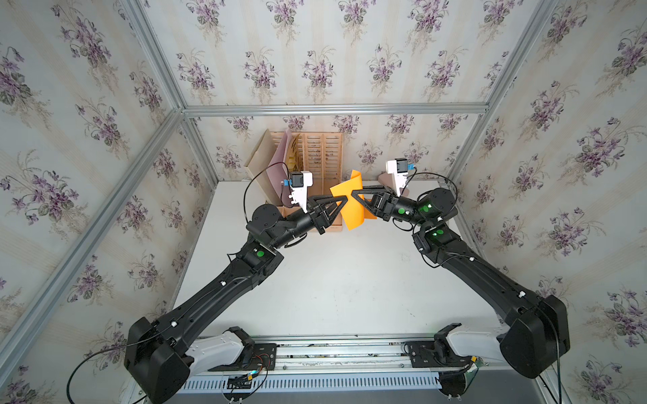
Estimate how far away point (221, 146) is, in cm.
112.5
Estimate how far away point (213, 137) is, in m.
1.095
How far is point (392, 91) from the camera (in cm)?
94.7
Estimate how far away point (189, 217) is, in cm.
102.6
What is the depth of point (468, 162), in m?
1.153
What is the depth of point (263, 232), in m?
0.483
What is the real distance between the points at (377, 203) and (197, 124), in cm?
87.0
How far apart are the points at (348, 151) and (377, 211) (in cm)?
61.9
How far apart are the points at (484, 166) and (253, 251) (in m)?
0.983
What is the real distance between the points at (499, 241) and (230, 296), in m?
0.987
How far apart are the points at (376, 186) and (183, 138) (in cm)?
84.1
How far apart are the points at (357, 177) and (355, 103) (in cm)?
52.3
